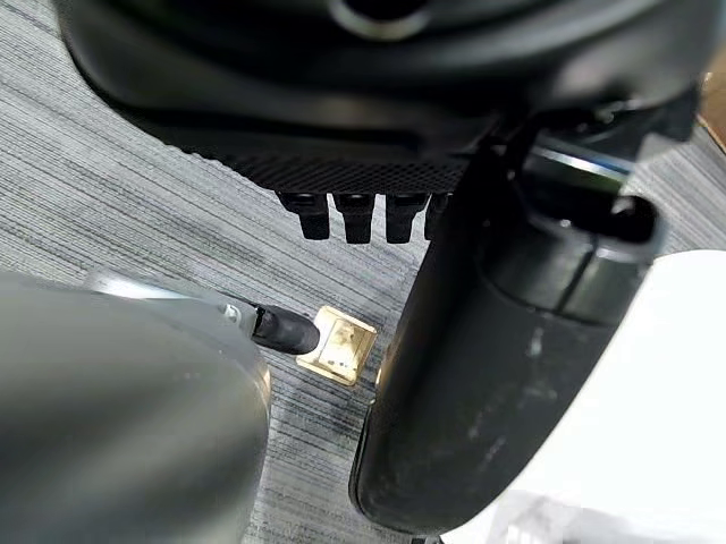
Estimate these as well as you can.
Q: Is pixel 579,243 less than 100 millimeters from the camera?
[A] No
[B] Yes
A: B
Q: Pixel 141,360 farther than pixel 258,90 by?
[A] 47 millimeters
[B] 26 millimeters
A: A
Q: How far away from the viewer does pixel 159,524 sit?
[A] 35 millimeters
[B] 16 millimeters
[C] 75 millimeters
A: C
Q: Please tell me the depth of pixel 269,502 as seen from the camera.
[A] 537 millimeters
[B] 250 millimeters
[C] 1153 millimeters
[D] 2476 millimeters
A: A
